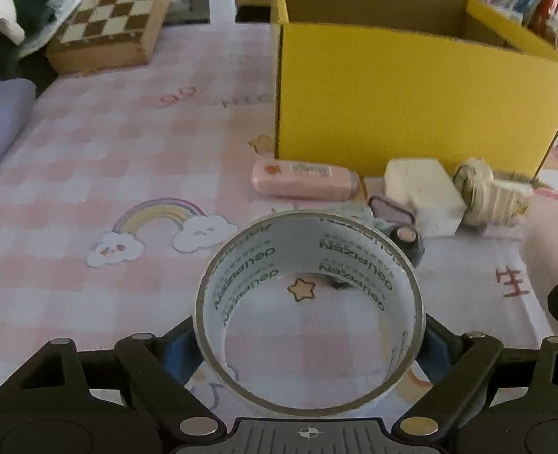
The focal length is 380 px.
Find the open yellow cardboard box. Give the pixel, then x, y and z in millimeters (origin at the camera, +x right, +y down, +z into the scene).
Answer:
[415,95], at (88, -86, 222)

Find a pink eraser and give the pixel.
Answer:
(304, 179)

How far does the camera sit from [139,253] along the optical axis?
8.88 inches

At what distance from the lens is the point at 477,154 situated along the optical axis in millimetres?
260

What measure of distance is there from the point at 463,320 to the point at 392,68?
158mm

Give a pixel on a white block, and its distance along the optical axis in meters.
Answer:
[425, 191], 0.228 meters

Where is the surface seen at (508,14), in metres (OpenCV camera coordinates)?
(0.408, -0.389, 0.508)

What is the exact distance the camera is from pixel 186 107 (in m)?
0.34

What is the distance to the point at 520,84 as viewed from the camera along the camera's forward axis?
21.1 cm

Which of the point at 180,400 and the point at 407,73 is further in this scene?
the point at 407,73

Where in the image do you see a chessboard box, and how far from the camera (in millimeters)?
(118, 14), 394 millimeters

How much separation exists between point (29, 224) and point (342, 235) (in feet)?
0.78

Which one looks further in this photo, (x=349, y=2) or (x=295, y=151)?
(x=349, y=2)

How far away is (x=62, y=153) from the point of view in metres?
0.30

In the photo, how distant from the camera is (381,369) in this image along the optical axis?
6.99 inches

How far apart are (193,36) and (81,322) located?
439 mm

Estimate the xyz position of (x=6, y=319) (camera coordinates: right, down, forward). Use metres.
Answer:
(-0.174, 0.058, 0.187)

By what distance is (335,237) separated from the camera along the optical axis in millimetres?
142

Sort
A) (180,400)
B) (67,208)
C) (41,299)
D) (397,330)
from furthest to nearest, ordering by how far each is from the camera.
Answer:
(67,208)
(41,299)
(397,330)
(180,400)

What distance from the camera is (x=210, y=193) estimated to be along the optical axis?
26.3cm

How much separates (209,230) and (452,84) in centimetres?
18.6
